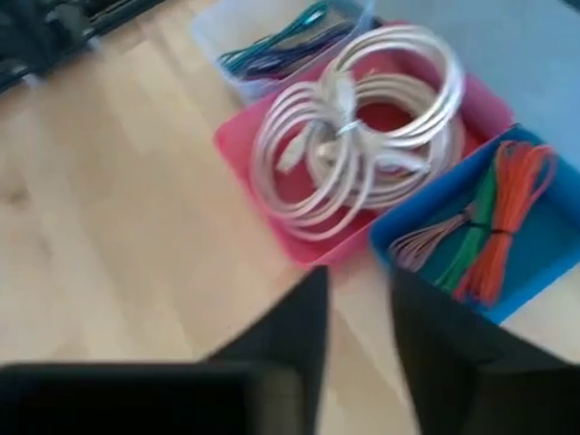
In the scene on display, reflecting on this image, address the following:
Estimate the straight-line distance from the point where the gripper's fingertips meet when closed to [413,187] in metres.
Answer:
0.29

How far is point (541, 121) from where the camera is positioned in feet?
4.20

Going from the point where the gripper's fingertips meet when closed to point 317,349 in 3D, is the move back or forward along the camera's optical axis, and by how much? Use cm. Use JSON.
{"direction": "back", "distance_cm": 3.2}

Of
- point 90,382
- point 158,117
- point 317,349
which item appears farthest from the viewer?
point 158,117

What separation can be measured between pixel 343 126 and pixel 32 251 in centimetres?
40.4

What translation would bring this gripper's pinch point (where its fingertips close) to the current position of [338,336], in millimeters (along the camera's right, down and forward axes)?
(27, 97, 269)

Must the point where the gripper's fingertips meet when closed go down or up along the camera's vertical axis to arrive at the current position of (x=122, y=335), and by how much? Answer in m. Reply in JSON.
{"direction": "down", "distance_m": 0.105}

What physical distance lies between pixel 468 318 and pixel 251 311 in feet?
1.15

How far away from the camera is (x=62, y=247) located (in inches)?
19.31

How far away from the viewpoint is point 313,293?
8.5 centimetres

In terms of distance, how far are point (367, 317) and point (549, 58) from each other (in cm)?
150.6

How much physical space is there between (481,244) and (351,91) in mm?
189

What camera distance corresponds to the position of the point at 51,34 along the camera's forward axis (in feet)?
1.98

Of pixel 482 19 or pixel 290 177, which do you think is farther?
pixel 482 19

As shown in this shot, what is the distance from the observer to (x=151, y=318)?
16.85 inches

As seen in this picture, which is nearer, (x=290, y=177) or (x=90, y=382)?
(x=90, y=382)

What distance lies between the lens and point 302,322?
7.1 centimetres

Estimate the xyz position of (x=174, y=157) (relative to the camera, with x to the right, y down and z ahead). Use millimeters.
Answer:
(-143, -75, 507)

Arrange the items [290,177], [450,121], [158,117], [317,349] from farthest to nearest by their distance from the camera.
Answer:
[158,117]
[290,177]
[450,121]
[317,349]

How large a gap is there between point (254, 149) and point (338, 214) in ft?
0.40

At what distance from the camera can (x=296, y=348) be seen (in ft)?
0.20

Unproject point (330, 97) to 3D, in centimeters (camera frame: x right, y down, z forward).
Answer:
(3.9, -11.4, 37.1)

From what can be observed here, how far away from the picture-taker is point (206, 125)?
51.6 cm

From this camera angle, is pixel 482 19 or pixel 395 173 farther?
pixel 482 19

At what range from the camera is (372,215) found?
0.41 metres

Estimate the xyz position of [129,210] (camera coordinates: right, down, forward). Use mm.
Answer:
(-190, -8, 490)

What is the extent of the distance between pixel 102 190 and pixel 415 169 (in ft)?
1.25
